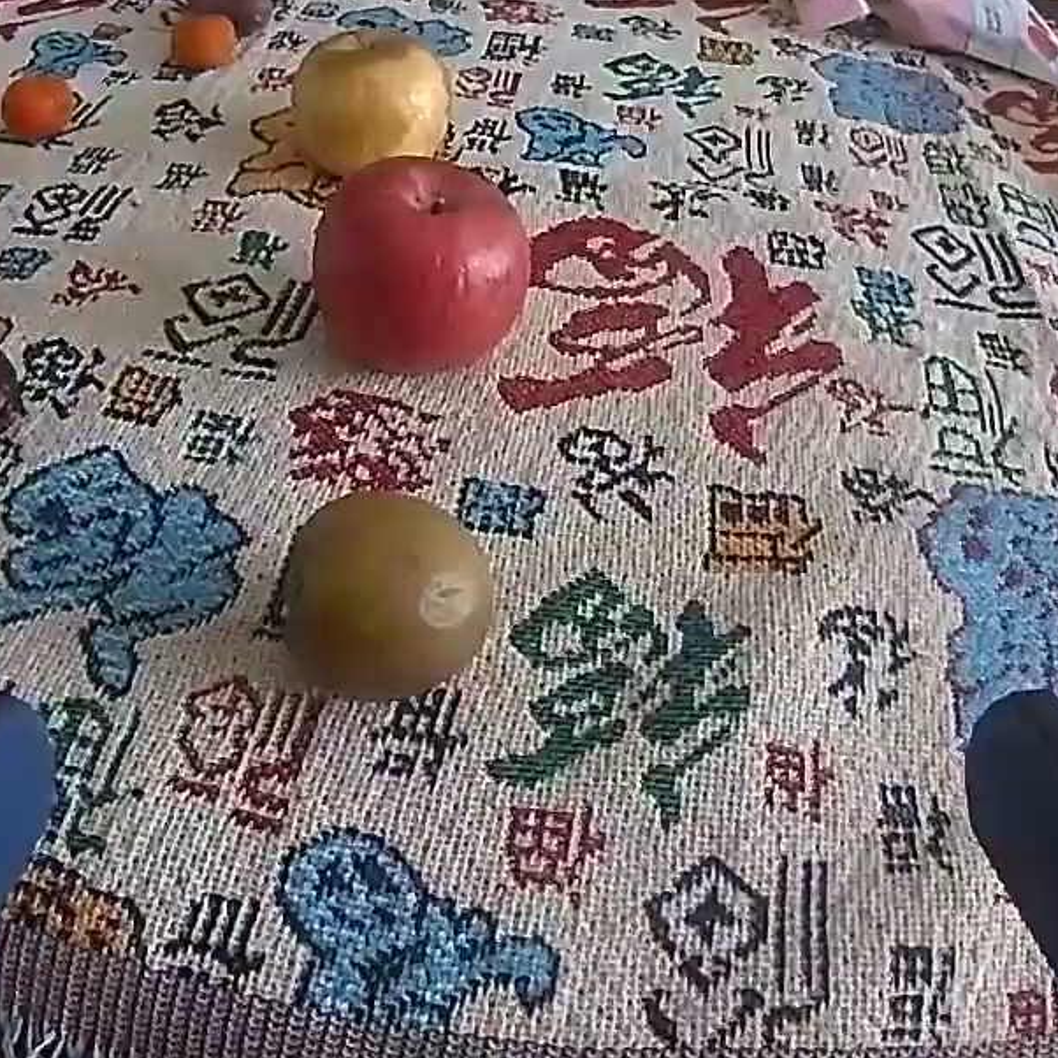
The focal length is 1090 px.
Which object, the red apple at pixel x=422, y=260 or the brownish-green fruit at pixel x=384, y=586, has the smaller real-world dimensions?
Answer:
brownish-green fruit
Could you work out how the red apple at pixel x=422, y=260 must move to reach the brownish-green fruit at pixel x=384, y=586, in terms of the camera's left/right, up/down and forward/back? In m, please. Positive means left and up and forward.
Answer:
[0.002, -0.077, -0.080]
